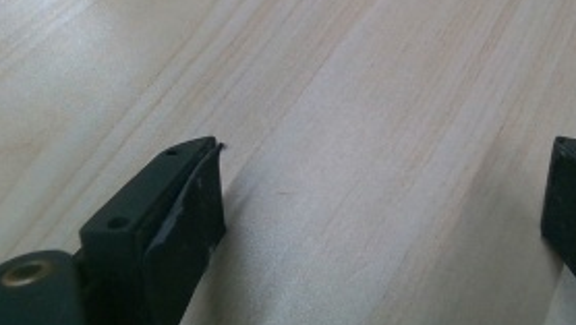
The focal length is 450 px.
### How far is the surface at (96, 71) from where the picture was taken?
134 mm

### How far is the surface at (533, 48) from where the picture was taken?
124 mm

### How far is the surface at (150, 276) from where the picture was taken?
66 mm

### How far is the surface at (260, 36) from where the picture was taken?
135 mm

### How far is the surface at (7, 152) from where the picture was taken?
124 mm

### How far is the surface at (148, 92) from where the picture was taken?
129 mm

